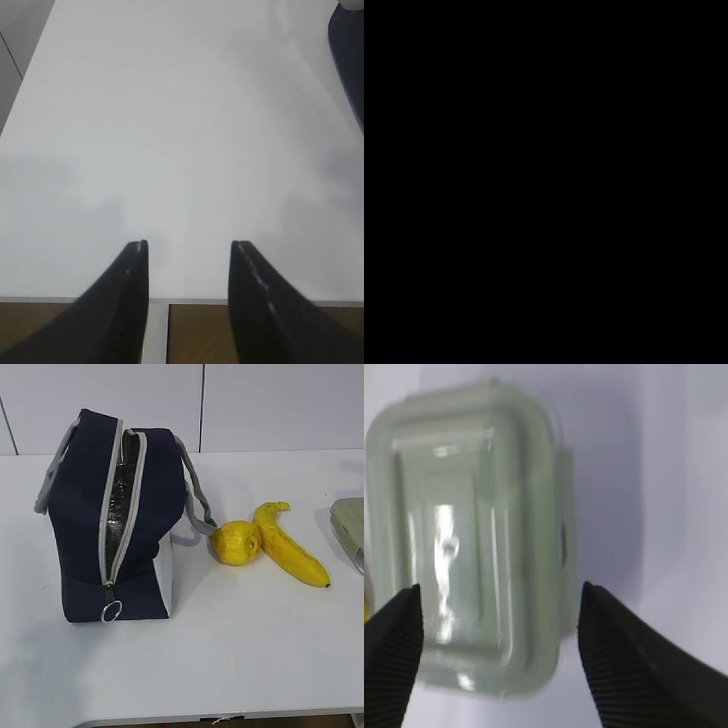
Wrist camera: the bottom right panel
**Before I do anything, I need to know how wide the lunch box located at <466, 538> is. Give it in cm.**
I'd say 11.2 centimetres.

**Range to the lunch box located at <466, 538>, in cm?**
It's roughly 17.6 centimetres from the lens.

